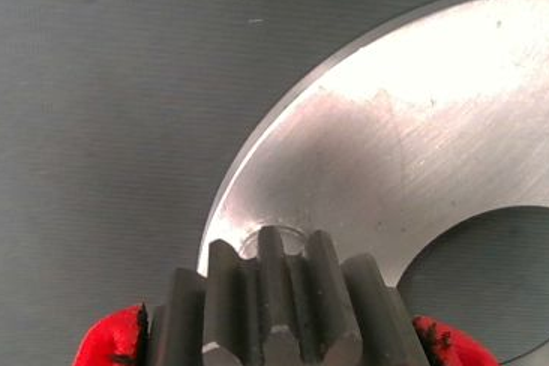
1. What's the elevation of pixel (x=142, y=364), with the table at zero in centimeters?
4.9 centimeters
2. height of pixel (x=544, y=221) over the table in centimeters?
0.0 centimeters
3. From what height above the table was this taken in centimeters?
11.3 centimeters
